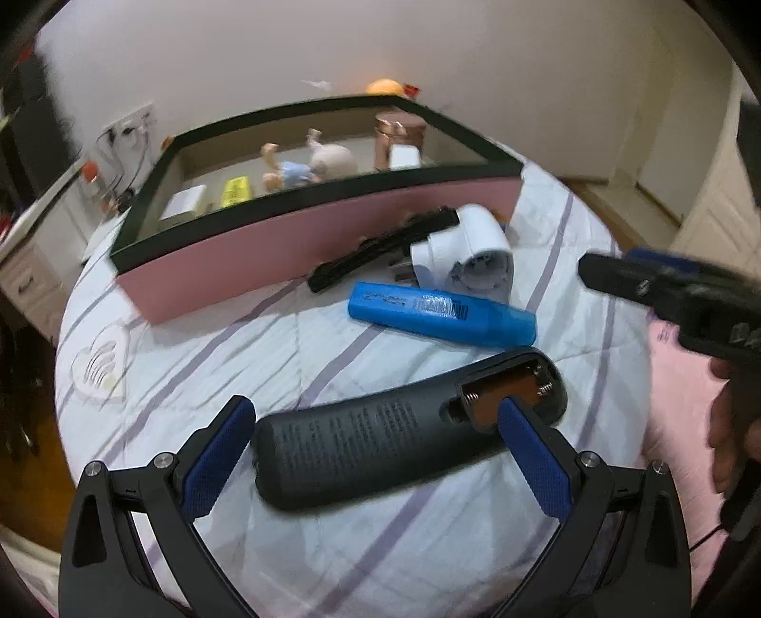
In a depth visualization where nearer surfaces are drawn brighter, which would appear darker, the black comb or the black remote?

the black comb

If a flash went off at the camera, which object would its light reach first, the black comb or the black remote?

the black remote

